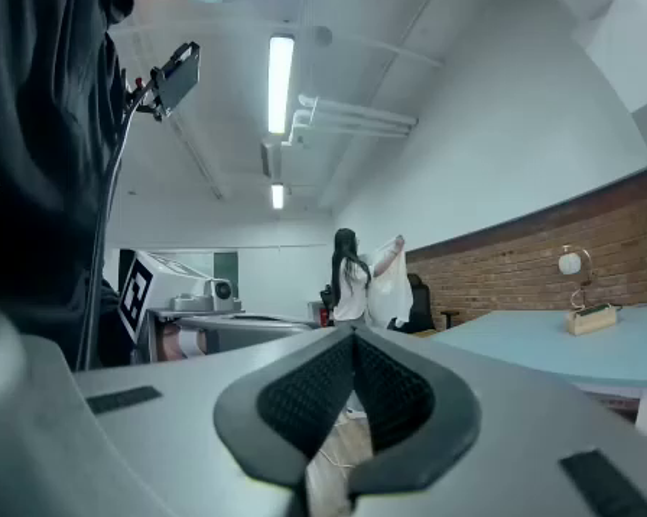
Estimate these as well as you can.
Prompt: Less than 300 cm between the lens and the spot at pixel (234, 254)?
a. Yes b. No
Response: b

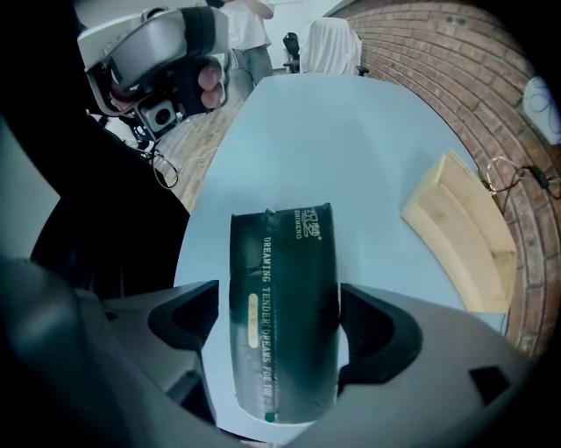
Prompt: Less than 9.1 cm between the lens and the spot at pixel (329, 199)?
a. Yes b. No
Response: b

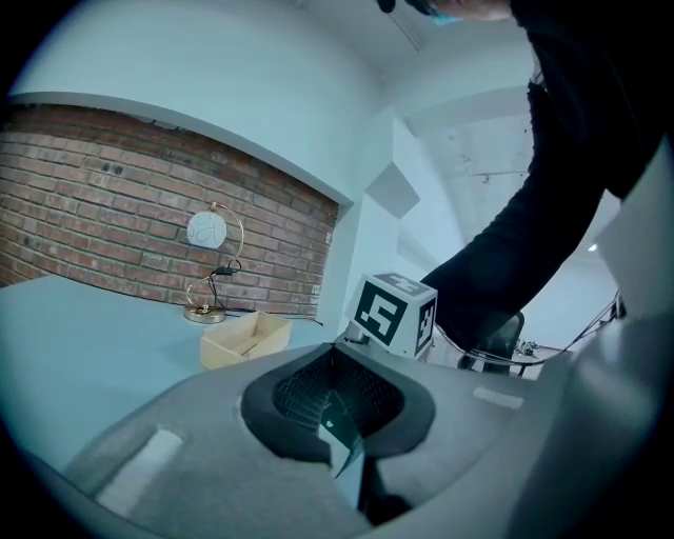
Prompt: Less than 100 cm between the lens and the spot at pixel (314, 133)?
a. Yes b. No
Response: a

